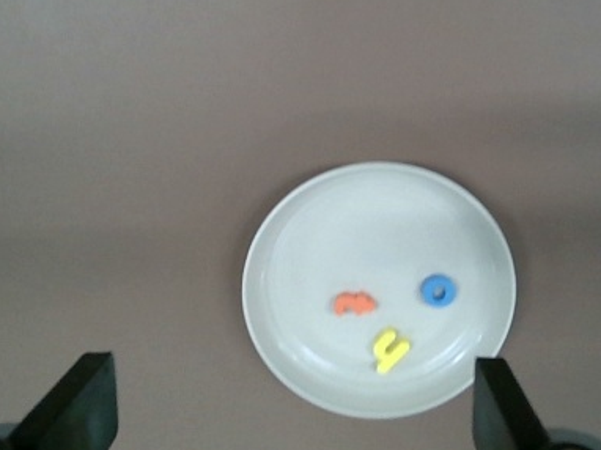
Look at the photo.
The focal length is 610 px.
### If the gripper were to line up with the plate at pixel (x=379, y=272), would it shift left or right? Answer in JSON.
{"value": "right"}

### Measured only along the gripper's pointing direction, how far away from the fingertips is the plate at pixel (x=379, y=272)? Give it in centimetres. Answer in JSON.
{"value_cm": 28.9}

